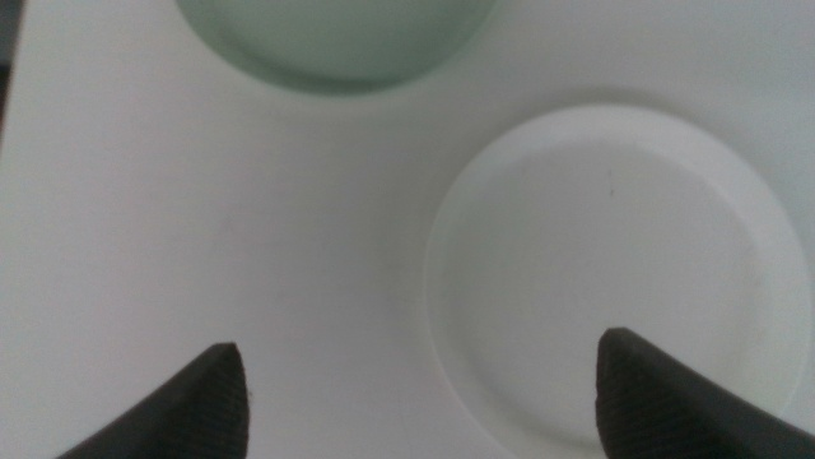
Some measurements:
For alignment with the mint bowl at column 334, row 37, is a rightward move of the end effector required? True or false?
False
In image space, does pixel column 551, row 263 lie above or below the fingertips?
Above.
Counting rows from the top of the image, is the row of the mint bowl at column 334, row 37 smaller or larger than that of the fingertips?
Smaller.
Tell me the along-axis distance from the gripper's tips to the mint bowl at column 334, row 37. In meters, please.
Approximately 0.240 m.
